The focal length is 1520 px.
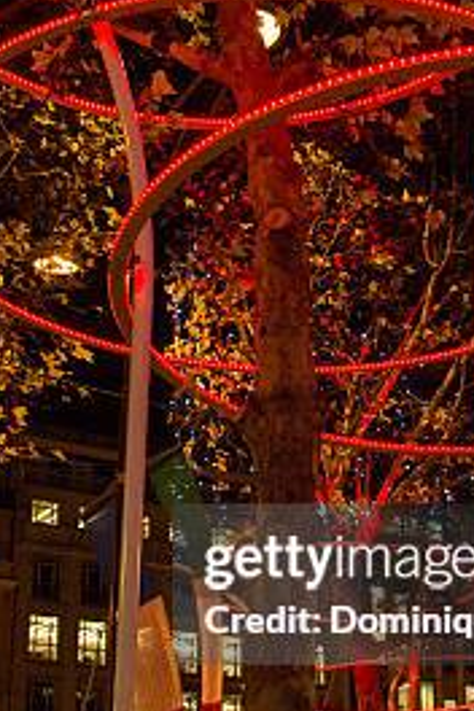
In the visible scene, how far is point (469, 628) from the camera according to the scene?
27307 mm

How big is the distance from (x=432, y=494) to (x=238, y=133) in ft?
58.4

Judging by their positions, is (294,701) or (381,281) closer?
(294,701)

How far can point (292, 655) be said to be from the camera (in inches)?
365

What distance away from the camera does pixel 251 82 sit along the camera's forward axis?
1073 centimetres

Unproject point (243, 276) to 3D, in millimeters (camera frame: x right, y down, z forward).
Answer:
(88, -1021, 19491)

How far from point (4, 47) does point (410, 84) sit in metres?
3.72

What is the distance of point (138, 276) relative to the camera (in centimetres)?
941

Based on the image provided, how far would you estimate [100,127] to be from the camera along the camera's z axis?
1924 centimetres

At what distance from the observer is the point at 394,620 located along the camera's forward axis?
87.3 feet

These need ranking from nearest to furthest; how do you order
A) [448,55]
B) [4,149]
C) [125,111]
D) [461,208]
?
[448,55]
[125,111]
[4,149]
[461,208]

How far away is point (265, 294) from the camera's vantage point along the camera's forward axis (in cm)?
1017

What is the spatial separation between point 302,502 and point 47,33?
3.44m

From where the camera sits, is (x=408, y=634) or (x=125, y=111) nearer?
(x=125, y=111)

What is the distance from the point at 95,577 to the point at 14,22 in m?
62.3

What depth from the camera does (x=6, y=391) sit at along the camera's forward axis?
22184 mm

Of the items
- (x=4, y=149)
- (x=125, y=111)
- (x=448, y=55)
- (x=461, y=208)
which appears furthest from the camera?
(x=461, y=208)

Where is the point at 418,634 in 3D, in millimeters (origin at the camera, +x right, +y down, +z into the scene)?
(2875, 4401, 24060)

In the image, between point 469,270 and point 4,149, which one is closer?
point 4,149

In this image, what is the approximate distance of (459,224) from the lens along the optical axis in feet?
74.4

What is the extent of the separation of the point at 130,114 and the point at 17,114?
10.3m

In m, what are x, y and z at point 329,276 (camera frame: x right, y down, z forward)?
(1.39, -1.19, 22.64)

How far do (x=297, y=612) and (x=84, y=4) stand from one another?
3914 mm
